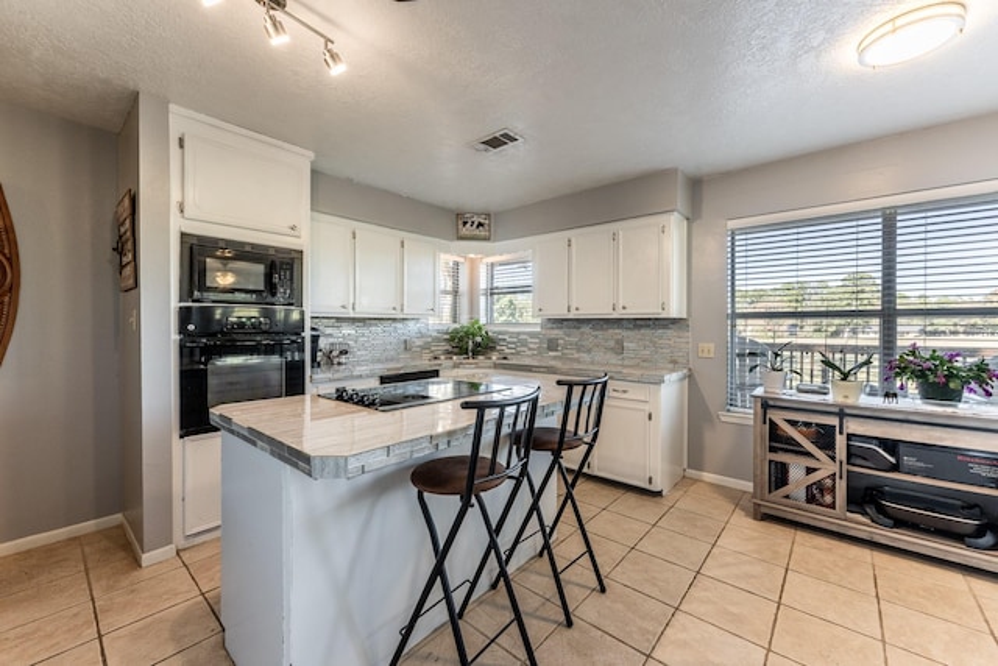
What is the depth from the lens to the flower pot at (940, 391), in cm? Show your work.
Edges: (917, 389), (963, 392)
Real size across the line of sight: about 26.4 cm
Size in the image = sqrt((963 - 917)^2 + (392 - 389)^2) = 46 px
Focal length: about 420 px
Distance from the camera = focal length * real size / size in the image = 420 * 26.4 / 46 = 241.0 cm
